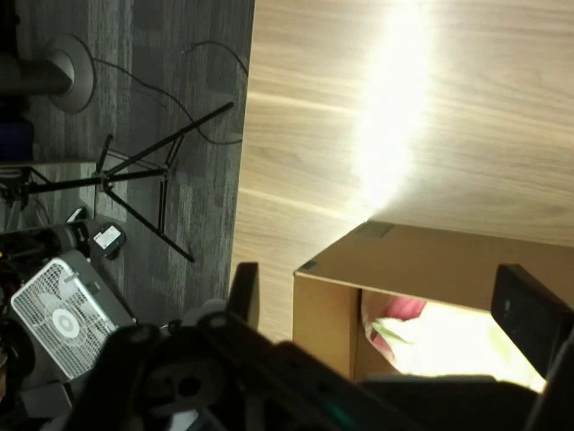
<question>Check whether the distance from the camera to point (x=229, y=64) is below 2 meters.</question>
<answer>Yes.</answer>
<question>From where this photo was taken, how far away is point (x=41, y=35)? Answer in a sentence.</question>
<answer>The camera is separated from point (x=41, y=35) by 2.00 meters.</answer>
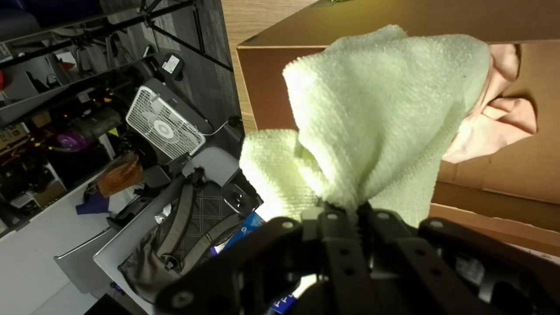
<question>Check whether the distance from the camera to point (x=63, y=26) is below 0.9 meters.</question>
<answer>No.</answer>
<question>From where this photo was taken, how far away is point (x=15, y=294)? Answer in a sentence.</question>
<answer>The camera is separated from point (x=15, y=294) by 2.97 meters.</answer>
